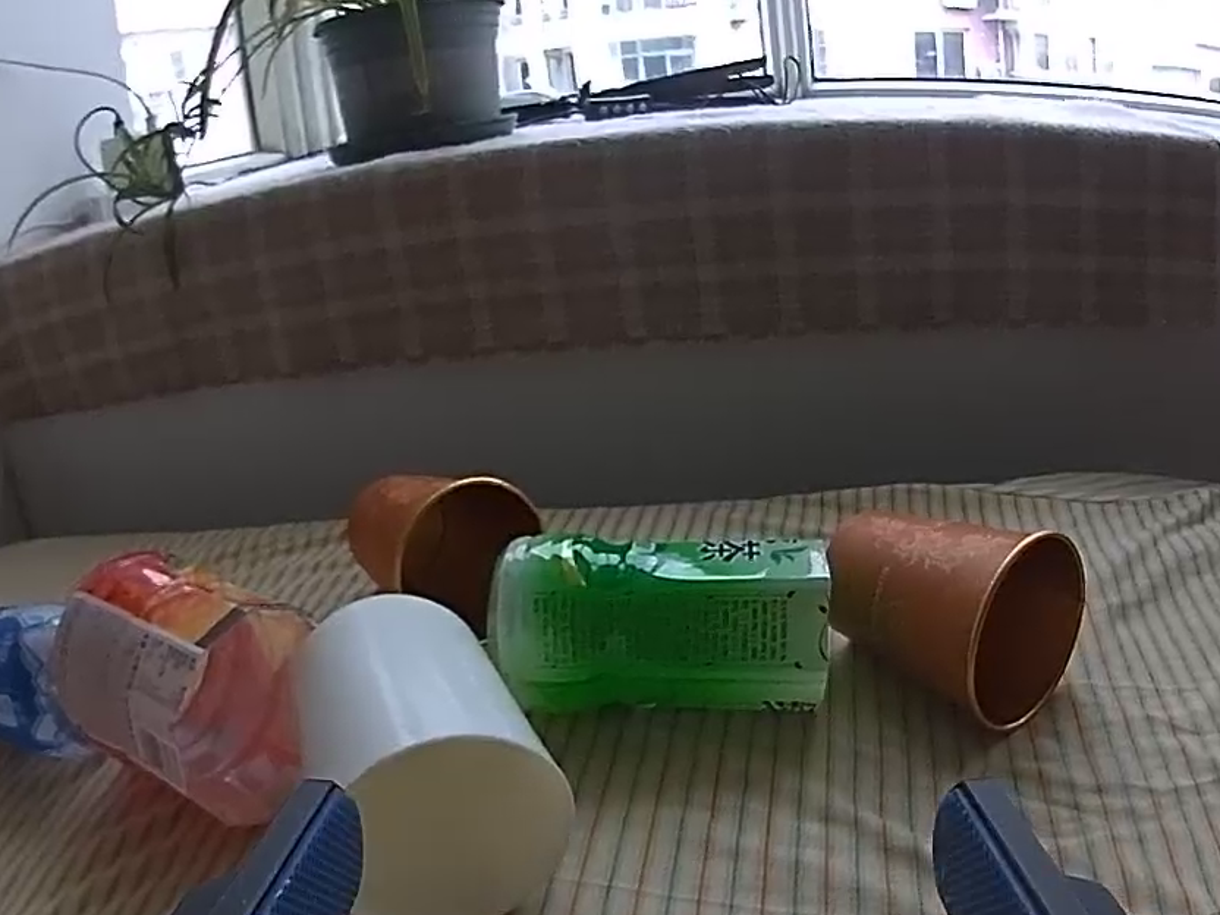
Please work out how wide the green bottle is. A gripper closing on the green bottle needs an opening of about 57 millimetres.
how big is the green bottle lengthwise The length of the green bottle is about 113 millimetres.
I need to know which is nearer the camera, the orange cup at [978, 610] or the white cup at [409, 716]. Depth-wise, of the orange cup at [978, 610] and the white cup at [409, 716], the nearer is the white cup.
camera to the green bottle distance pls The camera sees the green bottle at a depth of 301 millimetres.
